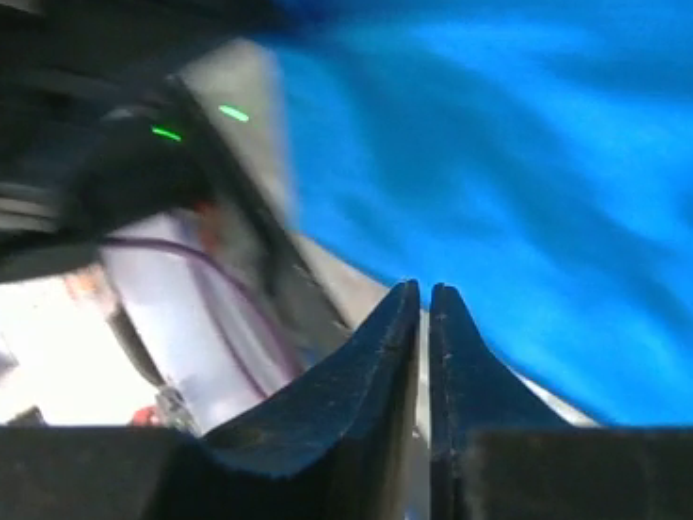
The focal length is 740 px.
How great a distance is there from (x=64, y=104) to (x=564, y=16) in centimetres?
15.1

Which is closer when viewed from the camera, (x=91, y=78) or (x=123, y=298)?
(x=91, y=78)

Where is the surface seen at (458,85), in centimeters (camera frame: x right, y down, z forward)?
(3.3, -5.1, 21.2)

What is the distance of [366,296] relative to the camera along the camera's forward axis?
0.34 m

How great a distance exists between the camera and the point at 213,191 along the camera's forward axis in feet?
1.43

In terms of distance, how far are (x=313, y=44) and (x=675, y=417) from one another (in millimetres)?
180

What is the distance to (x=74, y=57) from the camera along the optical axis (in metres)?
0.23

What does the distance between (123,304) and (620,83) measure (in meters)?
0.91

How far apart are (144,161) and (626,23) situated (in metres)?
0.33

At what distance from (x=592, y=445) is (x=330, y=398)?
5.9 cm

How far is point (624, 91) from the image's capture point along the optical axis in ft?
0.52

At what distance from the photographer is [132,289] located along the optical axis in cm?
88.6

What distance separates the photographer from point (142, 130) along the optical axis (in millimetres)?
439

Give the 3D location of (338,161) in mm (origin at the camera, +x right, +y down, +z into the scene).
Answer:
(-3, -40, 298)

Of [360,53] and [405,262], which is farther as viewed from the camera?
[405,262]

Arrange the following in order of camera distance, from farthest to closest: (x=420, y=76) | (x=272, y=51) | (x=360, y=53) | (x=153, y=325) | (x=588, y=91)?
(x=153, y=325), (x=272, y=51), (x=360, y=53), (x=420, y=76), (x=588, y=91)

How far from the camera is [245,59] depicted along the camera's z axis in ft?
1.13

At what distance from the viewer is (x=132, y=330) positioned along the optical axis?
102.6 cm

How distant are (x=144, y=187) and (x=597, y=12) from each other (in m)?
0.33

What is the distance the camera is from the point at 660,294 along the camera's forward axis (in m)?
0.17

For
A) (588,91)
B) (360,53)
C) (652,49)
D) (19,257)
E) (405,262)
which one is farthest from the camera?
(19,257)

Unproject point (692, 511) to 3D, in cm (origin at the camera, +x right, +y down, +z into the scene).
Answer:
(1.5, 1.1, 3.1)

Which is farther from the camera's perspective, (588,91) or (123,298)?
(123,298)
